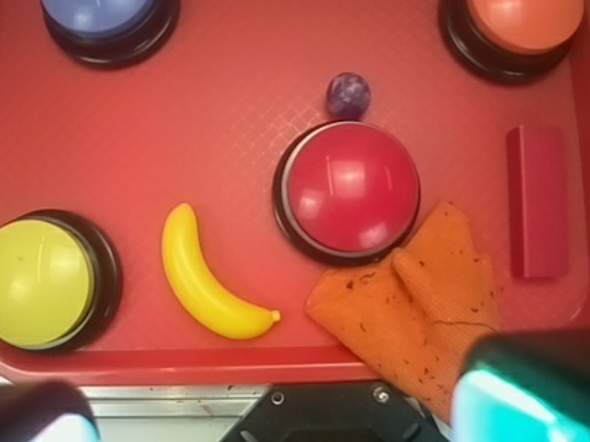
Let's figure out how wide the red button near (x=351, y=190) is. No need to be exact. Tell me briefly. -> Maybe 8 centimetres.
Give me the direct distance from the tray near (x=251, y=60) to the ball near (x=345, y=94). No need to be exact. Tell me briefly. -> Best guess: 7 centimetres.
How far back from the lens is the tray near (x=251, y=60)? No need to be exact. Tell me briefly. -> I'd say 30 centimetres.
